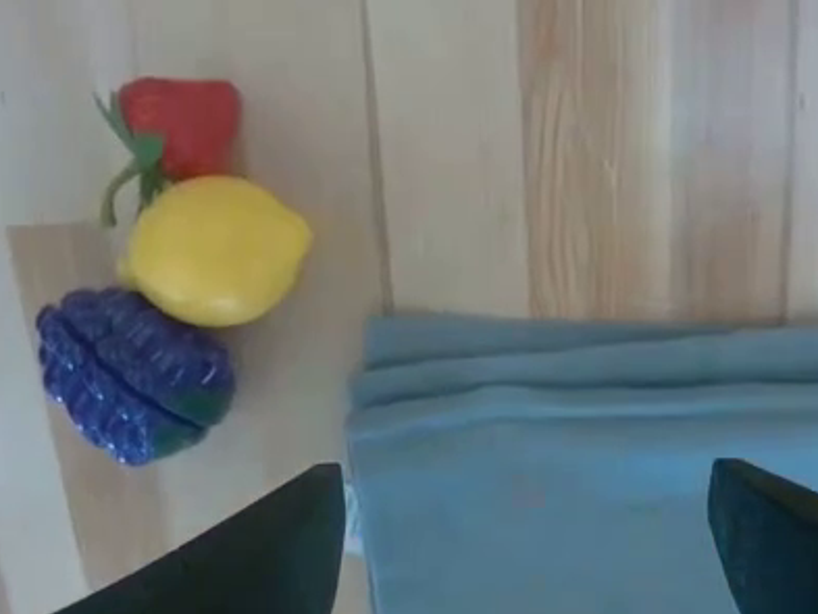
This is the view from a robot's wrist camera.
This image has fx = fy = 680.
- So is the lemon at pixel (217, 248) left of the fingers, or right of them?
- left
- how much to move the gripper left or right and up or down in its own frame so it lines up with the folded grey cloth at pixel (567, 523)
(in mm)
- right: 23 millimetres, down: 69 millimetres
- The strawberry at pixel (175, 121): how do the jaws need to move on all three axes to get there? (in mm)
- left: 92 millimetres, up: 55 millimetres, forward: 104 millimetres
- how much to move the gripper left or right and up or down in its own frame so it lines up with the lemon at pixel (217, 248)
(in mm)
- left: 79 millimetres, up: 22 millimetres
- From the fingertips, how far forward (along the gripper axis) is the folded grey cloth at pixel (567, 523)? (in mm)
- 92 millimetres
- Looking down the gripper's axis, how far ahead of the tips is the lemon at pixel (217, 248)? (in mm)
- 89 millimetres
